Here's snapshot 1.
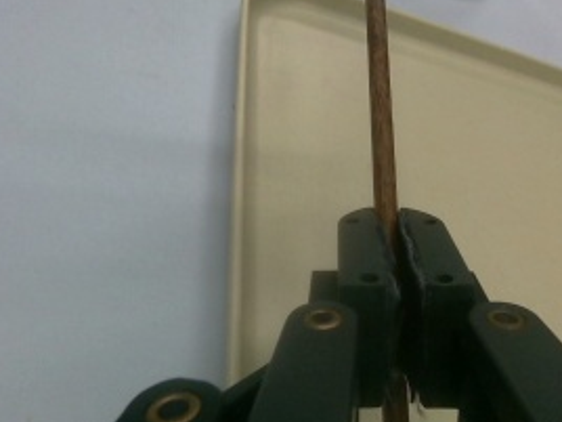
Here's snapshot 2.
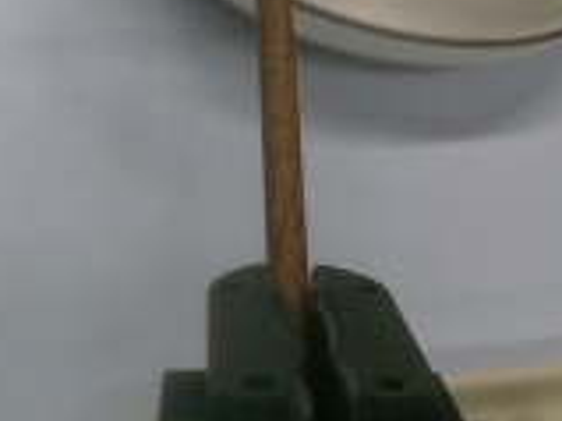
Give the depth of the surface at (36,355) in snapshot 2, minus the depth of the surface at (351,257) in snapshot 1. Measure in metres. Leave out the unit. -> 0.068
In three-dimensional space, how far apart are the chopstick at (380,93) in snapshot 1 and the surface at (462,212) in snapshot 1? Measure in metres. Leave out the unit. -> 0.087
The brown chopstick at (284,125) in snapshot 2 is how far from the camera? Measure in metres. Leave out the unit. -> 0.123
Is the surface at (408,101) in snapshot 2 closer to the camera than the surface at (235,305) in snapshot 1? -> No.
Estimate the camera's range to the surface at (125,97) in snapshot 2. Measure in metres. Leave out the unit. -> 0.196
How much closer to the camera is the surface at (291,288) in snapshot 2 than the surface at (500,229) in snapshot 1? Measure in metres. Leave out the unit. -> 0.081
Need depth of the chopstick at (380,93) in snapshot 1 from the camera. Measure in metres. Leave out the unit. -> 0.126
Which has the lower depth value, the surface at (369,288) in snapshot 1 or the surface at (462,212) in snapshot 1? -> surface at (369,288) in snapshot 1
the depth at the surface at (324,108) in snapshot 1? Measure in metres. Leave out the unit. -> 0.197
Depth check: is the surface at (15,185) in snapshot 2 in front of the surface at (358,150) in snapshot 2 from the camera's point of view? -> Yes.
